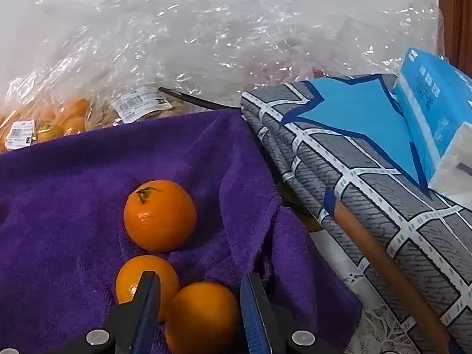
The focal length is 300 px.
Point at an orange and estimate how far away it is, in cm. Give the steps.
Location: (160, 212)
Endpoints: (131, 192), (187, 238)
Size in pixels = sqrt((187 - 131)^2 + (238 - 192)^2) = 72 px
Actual size ≈ 4.1 cm
Distance from the camera = focal length * actual size / size in pixels = 300 * 4.1 / 72 = 17.1 cm
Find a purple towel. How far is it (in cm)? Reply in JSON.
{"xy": [35, 281], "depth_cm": 17.3}
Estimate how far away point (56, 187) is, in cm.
25.0
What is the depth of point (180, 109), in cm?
28.2
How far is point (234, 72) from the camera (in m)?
0.299
